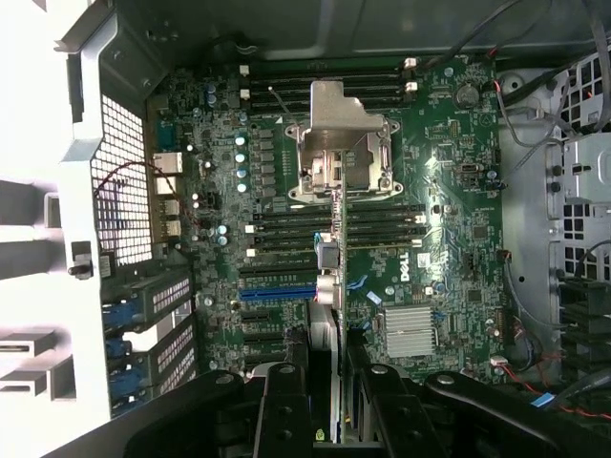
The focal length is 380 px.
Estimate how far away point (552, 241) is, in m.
0.357
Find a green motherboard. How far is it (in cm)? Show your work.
Pixel: (425, 243)
Opposite edges: (168, 226), (500, 218)
Size in pixels = √((500 − 168)² + (226 − 218)²) = 332 px
Actual size ≈ 29.7 cm
Depth = focal length × actual size / size in pixels = 380 × 29.7 / 332 = 34.0 cm
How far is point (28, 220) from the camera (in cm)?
34.3
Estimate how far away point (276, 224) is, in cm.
33.5
